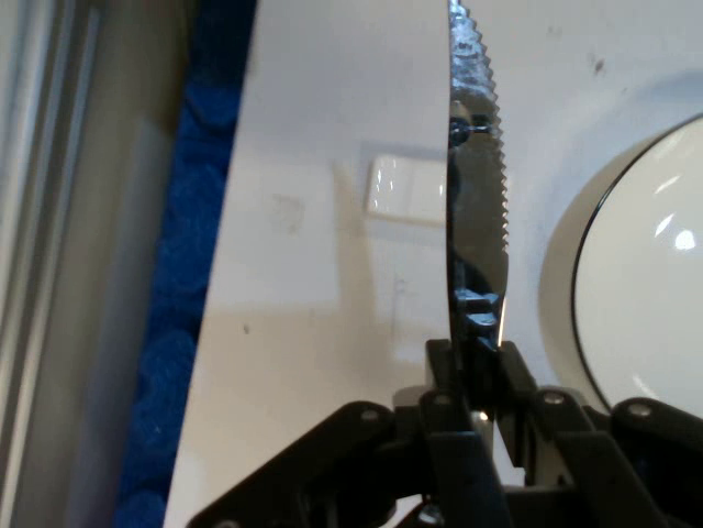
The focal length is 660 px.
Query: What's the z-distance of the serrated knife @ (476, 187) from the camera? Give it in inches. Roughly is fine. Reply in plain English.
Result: From the lens, the serrated knife @ (476, 187) is about 7 inches away.
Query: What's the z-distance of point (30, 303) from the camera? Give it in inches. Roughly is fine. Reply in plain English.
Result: From the lens, point (30, 303) is about 16 inches away.
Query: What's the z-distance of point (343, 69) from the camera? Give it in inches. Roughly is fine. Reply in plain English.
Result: From the lens, point (343, 69) is about 15 inches away.
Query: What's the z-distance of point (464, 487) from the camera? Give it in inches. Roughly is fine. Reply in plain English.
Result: From the lens, point (464, 487) is about 4 inches away.
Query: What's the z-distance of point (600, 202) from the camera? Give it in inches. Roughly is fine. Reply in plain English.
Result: From the lens, point (600, 202) is about 13 inches away.
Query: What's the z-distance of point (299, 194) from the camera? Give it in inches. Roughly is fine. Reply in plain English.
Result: From the lens, point (299, 194) is about 15 inches away.
